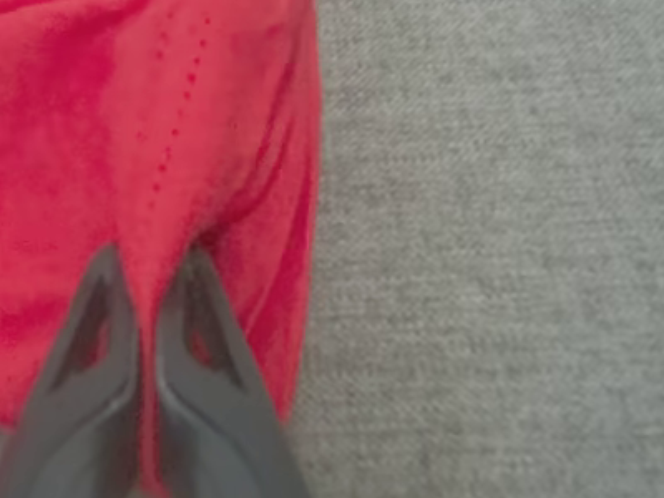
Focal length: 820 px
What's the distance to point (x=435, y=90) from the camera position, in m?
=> 0.126
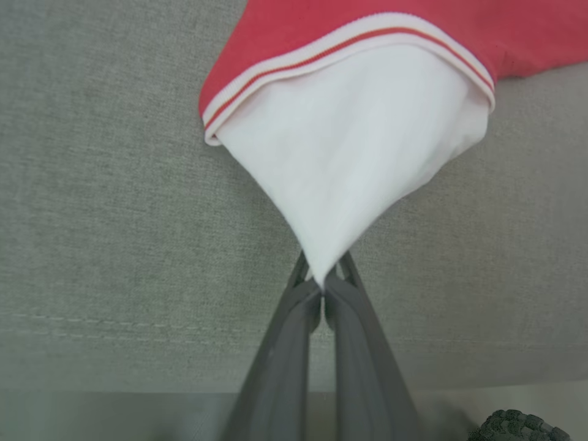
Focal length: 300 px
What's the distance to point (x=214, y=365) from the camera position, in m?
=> 0.132
